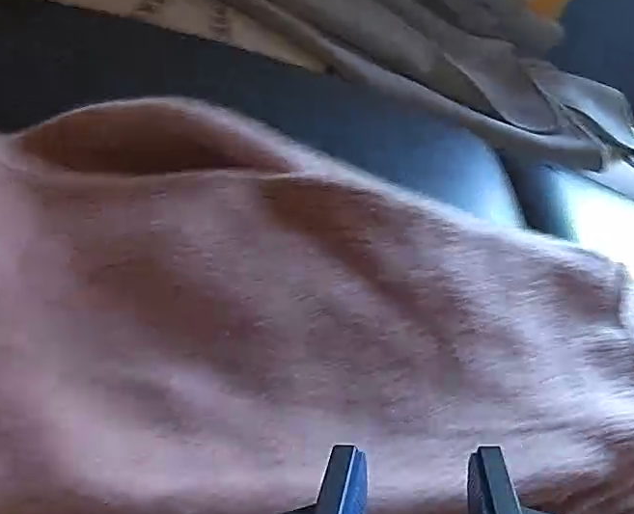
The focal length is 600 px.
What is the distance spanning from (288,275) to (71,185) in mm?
94

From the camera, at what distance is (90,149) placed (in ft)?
0.764

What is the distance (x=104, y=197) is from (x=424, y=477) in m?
0.152

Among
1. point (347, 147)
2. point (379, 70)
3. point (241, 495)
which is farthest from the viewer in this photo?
point (379, 70)

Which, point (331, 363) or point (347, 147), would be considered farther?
point (347, 147)

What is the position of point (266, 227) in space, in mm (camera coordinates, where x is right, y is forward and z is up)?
(-18, 215, 11)

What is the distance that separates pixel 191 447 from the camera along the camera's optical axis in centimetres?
15.9

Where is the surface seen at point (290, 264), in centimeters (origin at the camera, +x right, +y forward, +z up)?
(-0.9, 20.8, -0.3)

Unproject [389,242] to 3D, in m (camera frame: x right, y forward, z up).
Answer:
(0.026, 0.215, 0.005)

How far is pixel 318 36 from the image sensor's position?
0.624m

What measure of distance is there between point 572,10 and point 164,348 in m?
0.908

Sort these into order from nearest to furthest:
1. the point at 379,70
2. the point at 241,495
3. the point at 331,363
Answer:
the point at 241,495, the point at 331,363, the point at 379,70

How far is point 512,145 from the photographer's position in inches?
25.67

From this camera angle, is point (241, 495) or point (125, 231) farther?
point (125, 231)

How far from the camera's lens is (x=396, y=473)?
0.529 feet

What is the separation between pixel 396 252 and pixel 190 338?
7.9cm

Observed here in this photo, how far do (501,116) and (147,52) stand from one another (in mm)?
436

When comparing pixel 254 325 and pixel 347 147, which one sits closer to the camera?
pixel 254 325

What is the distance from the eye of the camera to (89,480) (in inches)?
5.52

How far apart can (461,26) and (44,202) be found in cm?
68.1

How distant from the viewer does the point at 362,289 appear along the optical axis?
20.7 centimetres

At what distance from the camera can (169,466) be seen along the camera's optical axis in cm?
15.2

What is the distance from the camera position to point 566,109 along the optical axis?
712mm
